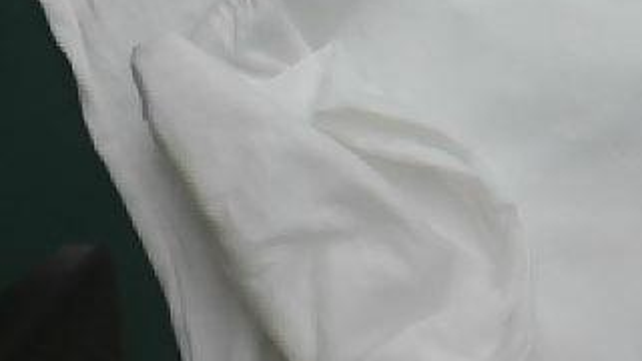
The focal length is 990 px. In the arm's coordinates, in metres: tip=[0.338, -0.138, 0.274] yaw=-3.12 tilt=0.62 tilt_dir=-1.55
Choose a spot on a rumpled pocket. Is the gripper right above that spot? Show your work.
Rumpled pocket: pixel (362, 287)
Going straight down, the gripper lands at: (401, 316)
Gap right in the picture ≈ -0.010 m
Gap up in the picture ≈ 0.008 m
Picture right, in the arm's axes = (cos(yaw), sin(yaw)) = (cos(-3.12), sin(-3.12)) = (-1.000, -0.022)
Picture up, in the arm's axes = (-sin(yaw), cos(yaw)) = (0.022, -1.000)
Move = gap right * picture right + gap up * picture up = -0.010 * (-1.000, -0.022) + 0.008 * (0.022, -1.000) = (0.010, -0.008) m
Goal = tip + move = (0.338, -0.138) + (0.010, -0.008) = (0.348, -0.146) m
Distance to move = sqrt(0.010^2 + (-0.008)^2) = 0.013 m
Lined up (within 0.02 m)? 0.013 < 0.02, so yes
